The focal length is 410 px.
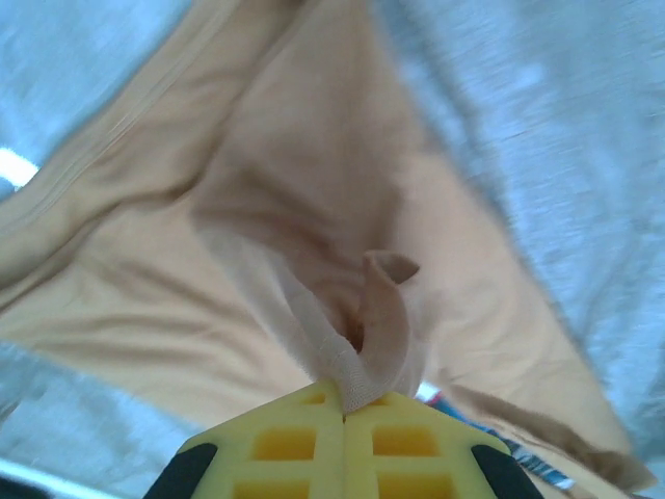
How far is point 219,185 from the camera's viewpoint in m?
0.199

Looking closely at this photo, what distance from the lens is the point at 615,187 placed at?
10.34 inches

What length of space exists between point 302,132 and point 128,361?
16.1 cm

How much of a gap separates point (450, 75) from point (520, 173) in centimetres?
7.5

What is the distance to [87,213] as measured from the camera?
19.0cm

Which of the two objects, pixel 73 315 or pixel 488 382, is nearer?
pixel 73 315

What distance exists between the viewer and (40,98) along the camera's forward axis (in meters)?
0.166

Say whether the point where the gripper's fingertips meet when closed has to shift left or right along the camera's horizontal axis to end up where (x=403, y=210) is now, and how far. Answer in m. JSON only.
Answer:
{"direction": "right", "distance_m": 0.036}

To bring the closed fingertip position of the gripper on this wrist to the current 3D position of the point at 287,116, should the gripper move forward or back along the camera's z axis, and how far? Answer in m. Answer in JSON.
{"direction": "forward", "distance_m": 0.100}

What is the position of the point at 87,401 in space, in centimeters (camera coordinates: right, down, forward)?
(-14.6, 8.8, 23.5)

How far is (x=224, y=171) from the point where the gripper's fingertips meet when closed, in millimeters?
139

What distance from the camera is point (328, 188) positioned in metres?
0.215

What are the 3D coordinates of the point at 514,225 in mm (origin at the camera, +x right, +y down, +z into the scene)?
(111, -16, 254)

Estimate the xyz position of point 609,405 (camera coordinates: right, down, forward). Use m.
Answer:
(0.253, 0.145, 0.375)

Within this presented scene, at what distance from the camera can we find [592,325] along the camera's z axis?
318 millimetres

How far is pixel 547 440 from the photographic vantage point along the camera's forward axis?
371mm

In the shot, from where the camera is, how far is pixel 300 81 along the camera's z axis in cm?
18.8

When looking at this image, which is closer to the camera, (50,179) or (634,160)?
(50,179)

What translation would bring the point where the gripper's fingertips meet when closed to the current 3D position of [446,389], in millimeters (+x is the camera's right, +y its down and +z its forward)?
(80, 69, 211)

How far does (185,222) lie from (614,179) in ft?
0.860

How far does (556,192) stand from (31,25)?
276 millimetres

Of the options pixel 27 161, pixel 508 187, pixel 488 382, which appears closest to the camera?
pixel 27 161

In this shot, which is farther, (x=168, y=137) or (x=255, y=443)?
(x=168, y=137)

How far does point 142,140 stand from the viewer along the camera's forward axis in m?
0.182

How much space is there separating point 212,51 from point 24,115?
0.082 m

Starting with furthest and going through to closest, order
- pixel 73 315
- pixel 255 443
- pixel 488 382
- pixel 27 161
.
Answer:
pixel 488 382, pixel 73 315, pixel 27 161, pixel 255 443

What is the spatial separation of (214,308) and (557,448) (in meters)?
0.345
